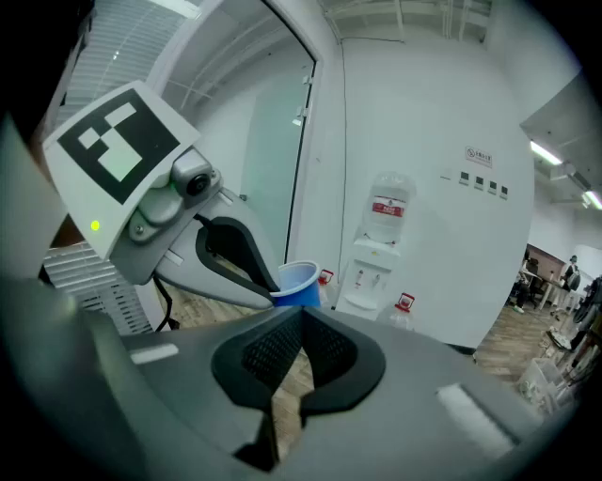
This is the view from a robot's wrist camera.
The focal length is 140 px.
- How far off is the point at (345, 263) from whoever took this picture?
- approx. 46.4 inches
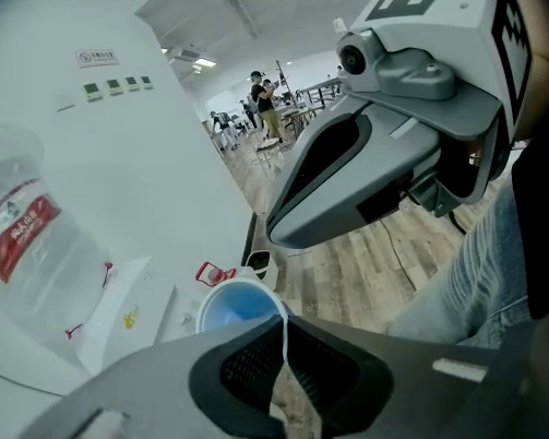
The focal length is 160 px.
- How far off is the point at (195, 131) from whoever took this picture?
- approx. 44.2 inches
